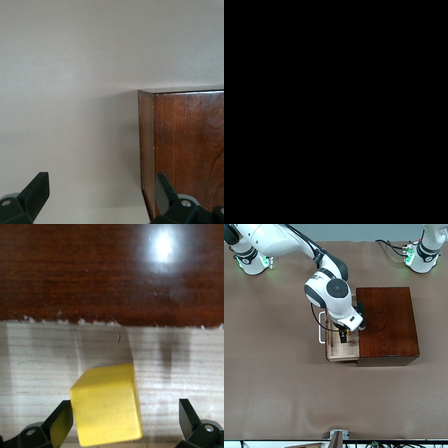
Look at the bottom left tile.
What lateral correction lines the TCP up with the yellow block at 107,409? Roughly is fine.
0.01 meters left, roughly.
